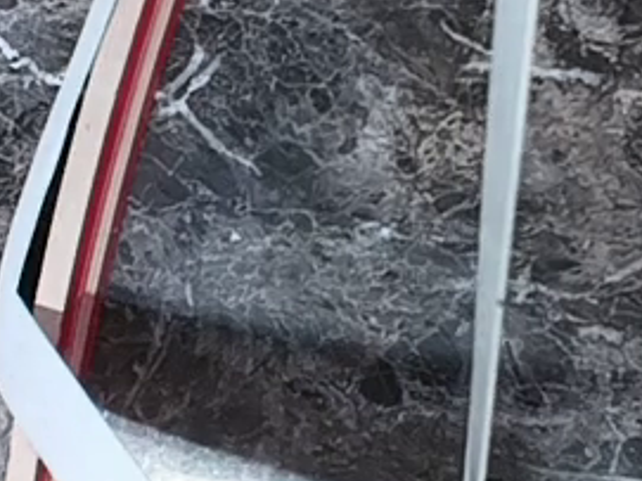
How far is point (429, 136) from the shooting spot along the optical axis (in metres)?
0.285

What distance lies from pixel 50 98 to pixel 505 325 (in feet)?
0.714

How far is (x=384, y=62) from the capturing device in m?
0.291

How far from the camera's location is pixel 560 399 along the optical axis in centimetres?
27.1

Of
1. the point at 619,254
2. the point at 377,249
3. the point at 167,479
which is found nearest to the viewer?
the point at 619,254

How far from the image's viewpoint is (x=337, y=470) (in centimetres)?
30.2

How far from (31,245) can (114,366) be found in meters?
0.066

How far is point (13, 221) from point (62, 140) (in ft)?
0.151

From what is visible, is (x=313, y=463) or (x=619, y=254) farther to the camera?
(x=313, y=463)

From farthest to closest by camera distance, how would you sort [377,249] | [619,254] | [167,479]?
[167,479], [377,249], [619,254]

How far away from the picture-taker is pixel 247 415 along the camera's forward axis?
1.031 feet

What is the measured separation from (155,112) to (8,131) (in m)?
0.083

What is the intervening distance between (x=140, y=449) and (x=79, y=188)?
0.110 metres

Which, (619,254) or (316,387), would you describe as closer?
(619,254)

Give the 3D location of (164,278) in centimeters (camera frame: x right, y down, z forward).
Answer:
(-6.3, 1.6, 32.6)

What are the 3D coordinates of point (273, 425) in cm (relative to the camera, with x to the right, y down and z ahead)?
(-1.9, 7.1, 31.0)

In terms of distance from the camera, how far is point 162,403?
0.329 m

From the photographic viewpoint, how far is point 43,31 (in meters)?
0.349

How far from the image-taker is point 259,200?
1.016 ft

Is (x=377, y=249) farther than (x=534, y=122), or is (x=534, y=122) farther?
(x=377, y=249)

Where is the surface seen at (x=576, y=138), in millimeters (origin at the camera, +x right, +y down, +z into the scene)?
(87, -34, 266)

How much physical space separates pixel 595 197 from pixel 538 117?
34mm

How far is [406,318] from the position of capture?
29.0cm
